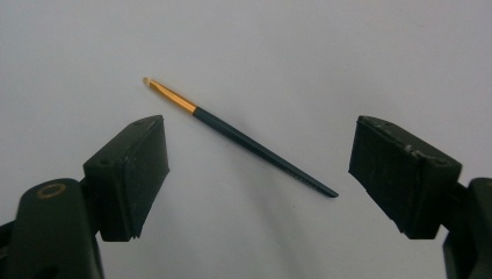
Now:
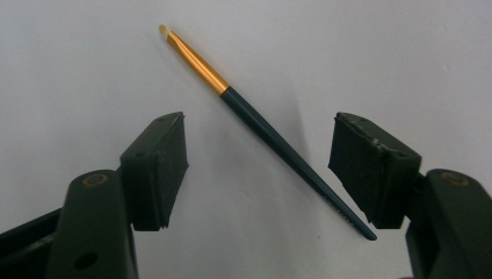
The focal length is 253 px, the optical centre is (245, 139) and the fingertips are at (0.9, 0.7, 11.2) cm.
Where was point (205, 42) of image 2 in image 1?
[177, 82]
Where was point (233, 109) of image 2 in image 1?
[205, 122]
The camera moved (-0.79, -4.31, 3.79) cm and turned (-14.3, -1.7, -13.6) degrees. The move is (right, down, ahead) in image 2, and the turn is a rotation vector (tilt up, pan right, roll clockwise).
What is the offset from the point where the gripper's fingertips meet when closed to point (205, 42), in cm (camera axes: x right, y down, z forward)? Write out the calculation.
Same point in image 1: (177, 82)
Lens distortion: small
Without the rotation = (177, 82) rotated by (14.3, 1.7, 13.6) degrees = (203, -4)
Shift in y = -4 - 42 = -46 px
Pixels from centre = -4 - 139 = -143 px
Depth = (focal length · move down - pixels from centre · move ahead) / shift = (253 · (-4.31) - (-143) · 3.79) / (-46) = (-1090.43 - (-541.97)) / (-46) = -548.46 / (-46) = 11.9 cm
Right of the camera = (x - centre x) · depth / focal length = (205 - 245) · 11.9 / 253 = -1.9 cm
Down from the camera = (y - centre y) · depth / focal length = (42 - 139) · 11.9 / 253 = -4.6 cm
From the fingertips = (right, down, depth) - fingertips = (-1.9, -4.6, 11.9) - (0.9, 0.7, 11.2) = (-2.8, -5.3, 0.7) cm
Between the fingers? no
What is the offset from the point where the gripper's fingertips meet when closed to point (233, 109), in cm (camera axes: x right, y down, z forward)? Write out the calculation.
Same point in image 1: (205, 122)
Lens distortion: small
Without the rotation = (205, 122) rotated by (14.3, 1.7, 13.6) degrees = (224, 48)
Shift in y = 48 - 109 = -61 px
Pixels from centre = 48 - 139 = -91 px
Depth = (focal length · move down - pixels from centre · move ahead) / shift = (253 · (-4.31) - (-91) · 3.79) / (-61) = (-1090.43 - (-344.89)) / (-61) = -745.54 / (-61) = 12.2 cm
Right of the camera = (x - centre x) · depth / focal length = (233 - 245) · 12.2 / 253 = -0.6 cm
Down from the camera = (y - centre y) · depth / focal length = (109 - 139) · 12.2 / 253 = -1.4 cm
From the fingertips = (right, down, depth) - fingertips = (-0.6, -1.4, 12.2) - (0.9, 0.7, 11.2) = (-1.5, -2.1, 1.0) cm
Between the fingers? no
